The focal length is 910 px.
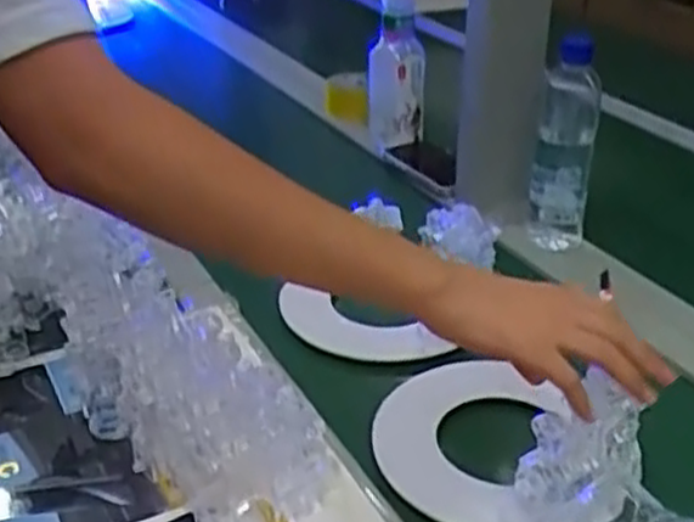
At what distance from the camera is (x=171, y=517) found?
0.623 meters

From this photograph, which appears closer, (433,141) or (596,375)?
(596,375)

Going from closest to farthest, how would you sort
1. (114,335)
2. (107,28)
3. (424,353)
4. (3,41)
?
(3,41)
(114,335)
(424,353)
(107,28)

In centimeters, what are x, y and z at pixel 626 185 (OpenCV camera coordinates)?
(34.1, -9.2, 110.9)

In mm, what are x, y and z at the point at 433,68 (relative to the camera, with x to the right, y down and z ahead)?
(108, -240, 1139)

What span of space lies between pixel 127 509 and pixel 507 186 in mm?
545

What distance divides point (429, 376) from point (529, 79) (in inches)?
13.18

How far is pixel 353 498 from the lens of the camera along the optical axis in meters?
0.651

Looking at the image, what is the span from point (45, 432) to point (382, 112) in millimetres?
606

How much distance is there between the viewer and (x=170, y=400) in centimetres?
59.4

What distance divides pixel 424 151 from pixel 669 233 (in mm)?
328

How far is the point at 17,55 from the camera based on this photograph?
1.471ft

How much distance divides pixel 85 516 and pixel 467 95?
527mm

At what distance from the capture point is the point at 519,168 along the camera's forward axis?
3.199 ft

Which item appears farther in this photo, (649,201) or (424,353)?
(649,201)

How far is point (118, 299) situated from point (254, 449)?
7.70 inches

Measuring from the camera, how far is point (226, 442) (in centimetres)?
57.1

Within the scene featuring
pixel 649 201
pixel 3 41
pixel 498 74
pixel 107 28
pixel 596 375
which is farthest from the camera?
pixel 107 28

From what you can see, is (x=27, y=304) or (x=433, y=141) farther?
(x=433, y=141)

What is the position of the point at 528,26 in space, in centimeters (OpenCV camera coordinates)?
(17.5, -22.6, 87.5)

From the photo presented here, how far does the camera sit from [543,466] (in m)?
0.596

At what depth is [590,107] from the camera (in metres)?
0.884

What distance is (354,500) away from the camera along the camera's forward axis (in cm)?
65.0
